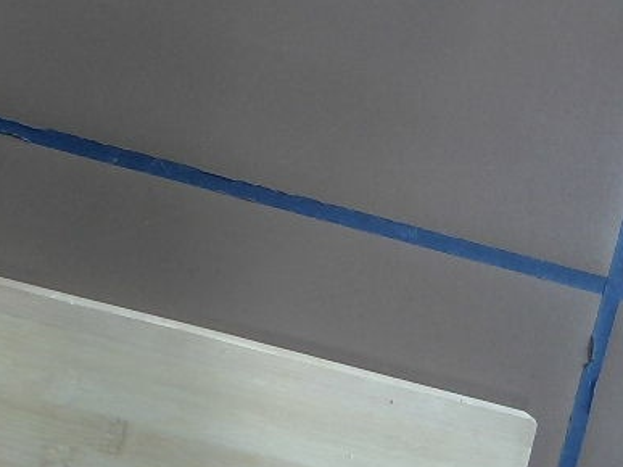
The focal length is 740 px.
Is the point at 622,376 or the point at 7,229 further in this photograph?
the point at 622,376

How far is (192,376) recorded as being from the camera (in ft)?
1.32

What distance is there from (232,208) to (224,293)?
4.8 cm

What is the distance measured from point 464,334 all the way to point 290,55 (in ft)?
0.61

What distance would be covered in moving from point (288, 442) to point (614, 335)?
0.19 meters

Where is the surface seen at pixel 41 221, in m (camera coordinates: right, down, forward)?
(-0.148, -0.007, 0.405)

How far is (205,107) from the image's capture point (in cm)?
40.8

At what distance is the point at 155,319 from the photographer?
40.4 cm

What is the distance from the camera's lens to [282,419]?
409mm

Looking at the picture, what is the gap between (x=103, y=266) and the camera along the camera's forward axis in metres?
0.41

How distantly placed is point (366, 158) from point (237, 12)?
0.358ft

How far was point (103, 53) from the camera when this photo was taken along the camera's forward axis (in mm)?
402

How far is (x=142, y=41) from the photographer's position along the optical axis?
40.3cm

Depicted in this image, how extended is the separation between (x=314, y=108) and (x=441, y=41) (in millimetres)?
82

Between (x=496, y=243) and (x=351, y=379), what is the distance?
0.366ft

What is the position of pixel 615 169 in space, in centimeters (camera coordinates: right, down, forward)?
(17.4, -3.7, 42.9)

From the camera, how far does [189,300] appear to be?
1.360 ft

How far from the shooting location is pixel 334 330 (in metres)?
0.42

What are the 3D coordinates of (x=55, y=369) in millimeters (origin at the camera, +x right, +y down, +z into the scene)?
(-135, 72, 396)
